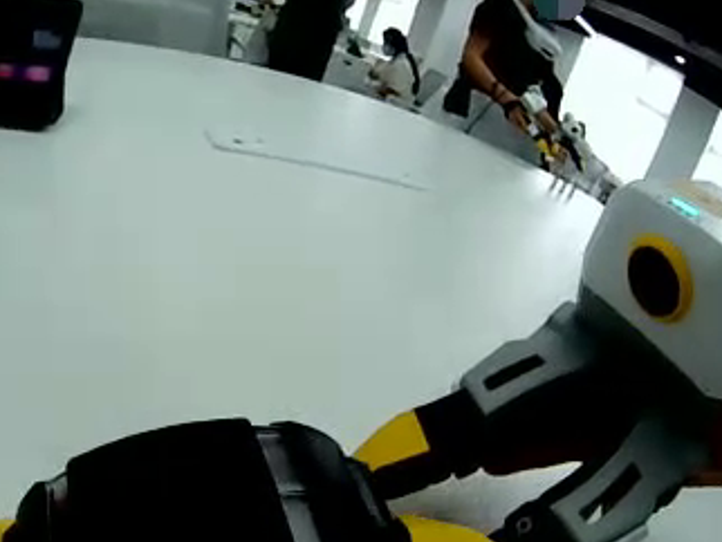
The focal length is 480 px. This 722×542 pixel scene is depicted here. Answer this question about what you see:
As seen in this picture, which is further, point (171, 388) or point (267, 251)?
point (267, 251)

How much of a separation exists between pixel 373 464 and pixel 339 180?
0.406 meters

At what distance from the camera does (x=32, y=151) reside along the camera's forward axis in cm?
31.6

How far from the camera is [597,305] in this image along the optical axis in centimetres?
15.8

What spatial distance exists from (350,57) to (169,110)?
2.868 meters

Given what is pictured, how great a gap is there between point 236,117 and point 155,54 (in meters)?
0.375

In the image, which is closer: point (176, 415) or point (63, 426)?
point (63, 426)

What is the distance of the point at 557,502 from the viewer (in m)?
0.131

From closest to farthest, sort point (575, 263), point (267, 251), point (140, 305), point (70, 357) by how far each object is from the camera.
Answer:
point (70, 357)
point (140, 305)
point (267, 251)
point (575, 263)

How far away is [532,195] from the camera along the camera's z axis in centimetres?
105.6

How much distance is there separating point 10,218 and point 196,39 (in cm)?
101.1

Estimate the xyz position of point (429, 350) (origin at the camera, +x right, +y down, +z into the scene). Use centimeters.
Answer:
(4.7, 5.1, 31.3)

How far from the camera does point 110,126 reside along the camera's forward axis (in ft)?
1.366

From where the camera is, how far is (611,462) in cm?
13.6

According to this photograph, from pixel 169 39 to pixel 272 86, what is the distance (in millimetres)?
384

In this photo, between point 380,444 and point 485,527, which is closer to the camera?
point 380,444

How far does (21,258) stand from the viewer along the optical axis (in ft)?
0.696

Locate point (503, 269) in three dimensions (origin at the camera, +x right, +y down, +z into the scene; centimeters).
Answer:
(16.2, -0.3, 51.8)

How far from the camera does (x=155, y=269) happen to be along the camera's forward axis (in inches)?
10.10

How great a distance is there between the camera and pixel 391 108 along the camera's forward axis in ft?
4.120

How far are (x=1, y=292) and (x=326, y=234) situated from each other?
0.256 m

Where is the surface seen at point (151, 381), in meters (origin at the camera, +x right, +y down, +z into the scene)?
(-0.091, 0.049, 0.190)

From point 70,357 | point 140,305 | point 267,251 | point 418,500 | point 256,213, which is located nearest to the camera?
point 70,357
